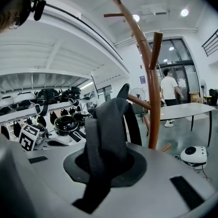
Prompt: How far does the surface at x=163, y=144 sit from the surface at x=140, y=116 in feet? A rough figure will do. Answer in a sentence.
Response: As the crow flies, the surface at x=140, y=116 to the surface at x=163, y=144 is 7 ft.

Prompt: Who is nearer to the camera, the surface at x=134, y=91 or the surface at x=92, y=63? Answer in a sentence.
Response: Of the surface at x=134, y=91 and the surface at x=92, y=63, the shallower in depth is the surface at x=92, y=63.

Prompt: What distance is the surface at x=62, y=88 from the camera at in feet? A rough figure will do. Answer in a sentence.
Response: From the lens, the surface at x=62, y=88 is about 4 ft away.

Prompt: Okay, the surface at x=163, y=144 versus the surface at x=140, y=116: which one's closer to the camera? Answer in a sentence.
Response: Of the two, the surface at x=163, y=144 and the surface at x=140, y=116, the one nearest the camera is the surface at x=163, y=144.

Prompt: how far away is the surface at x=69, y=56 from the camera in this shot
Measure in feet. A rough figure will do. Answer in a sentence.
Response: The range from the camera to the surface at x=69, y=56 is 5 ft.

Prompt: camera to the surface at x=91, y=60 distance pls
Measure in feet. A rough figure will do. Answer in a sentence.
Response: The surface at x=91, y=60 is at a depth of 7 ft.

